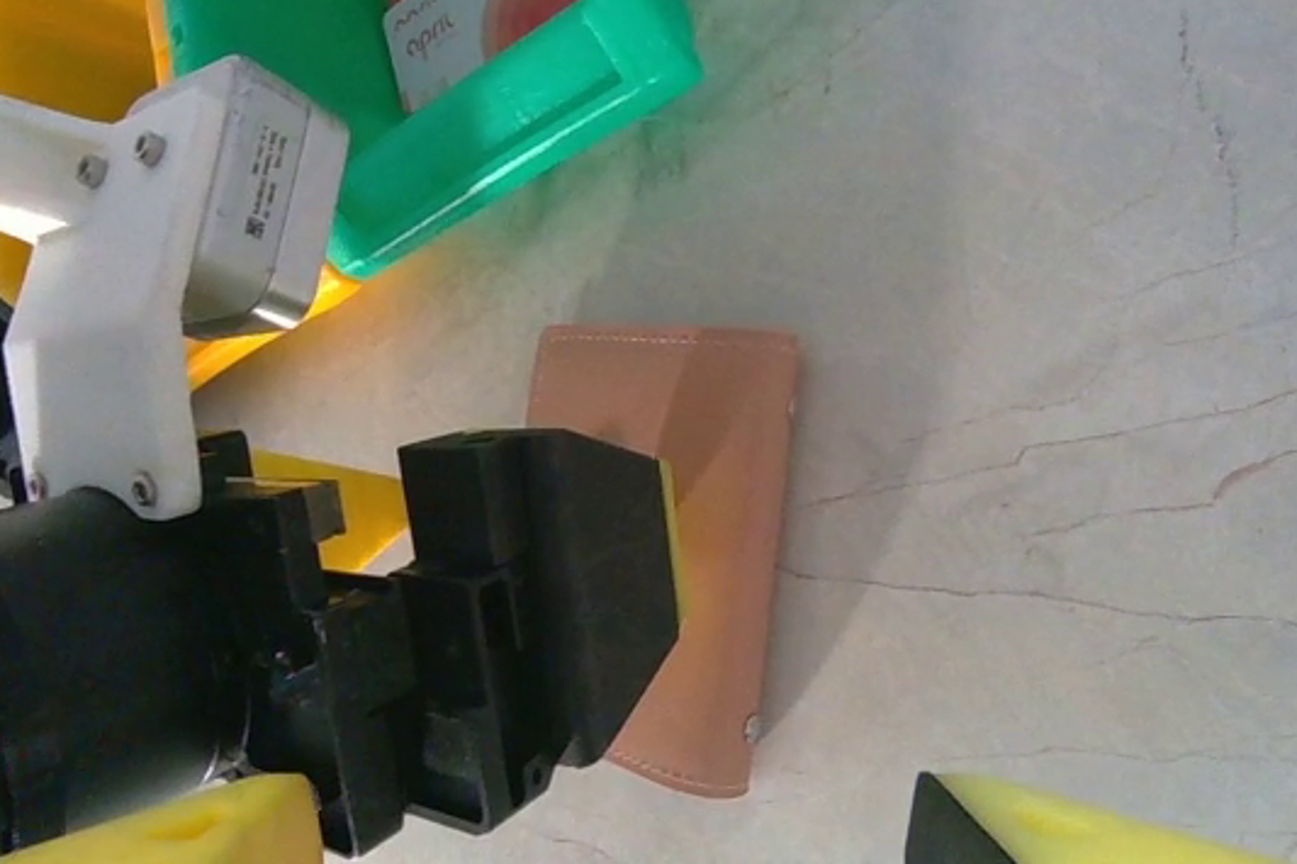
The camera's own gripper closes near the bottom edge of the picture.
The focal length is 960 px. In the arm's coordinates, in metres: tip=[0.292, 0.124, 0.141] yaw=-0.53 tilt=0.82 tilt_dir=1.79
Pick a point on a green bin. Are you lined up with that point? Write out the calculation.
Green bin: at (636, 59)
Where the gripper would land if lowered vertically: (986, 683)
Error right in the image: about -0.056 m
Error up in the image: about 0.137 m
Image right, in the arm's axes = (cos(yaw), sin(yaw)) = (cos(-0.53), sin(-0.53)) = (0.863, -0.506)
Image up, in the arm's axes = (-sin(yaw), cos(yaw)) = (0.506, 0.863)
Move = error right * image right + error up * image up = -0.056 * (0.863, -0.506) + 0.137 * (0.506, 0.863) = (0.021, 0.147) m
New position = tip + move = (0.292, 0.124) + (0.021, 0.147) = (0.313, 0.271) m
Length of the move = sqrt(0.021^2 + 0.147^2) = 0.148 m
Lined up (within 0.02 m)? 0.148 >= 0.02, so no
